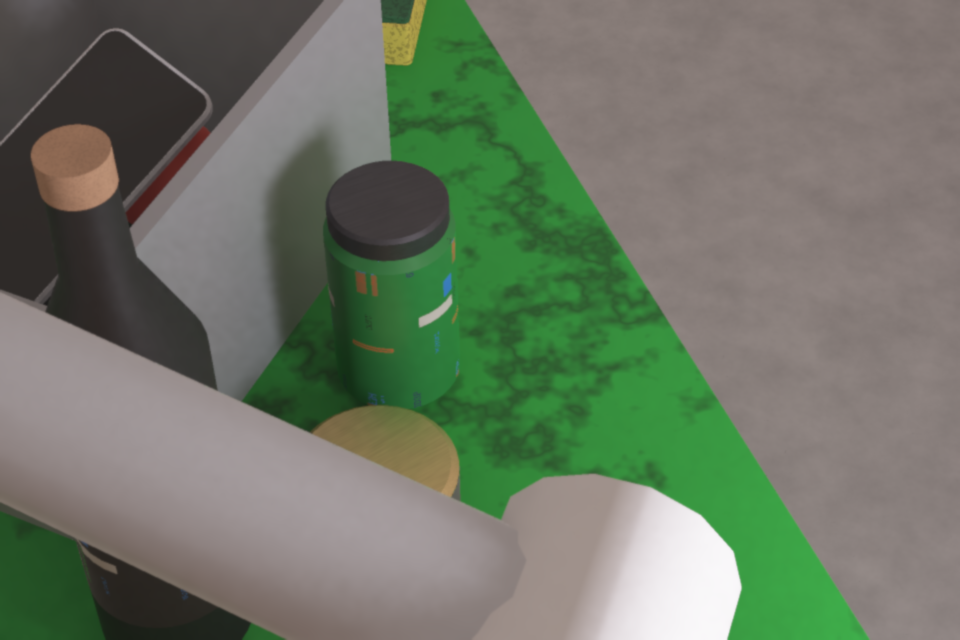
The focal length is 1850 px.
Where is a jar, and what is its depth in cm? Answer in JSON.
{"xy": [393, 283], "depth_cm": 92.3}
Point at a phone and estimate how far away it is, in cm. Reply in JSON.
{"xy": [114, 104], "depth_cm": 93.3}
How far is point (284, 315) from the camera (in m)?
1.025
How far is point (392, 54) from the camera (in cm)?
119.5
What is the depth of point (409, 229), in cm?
91.1
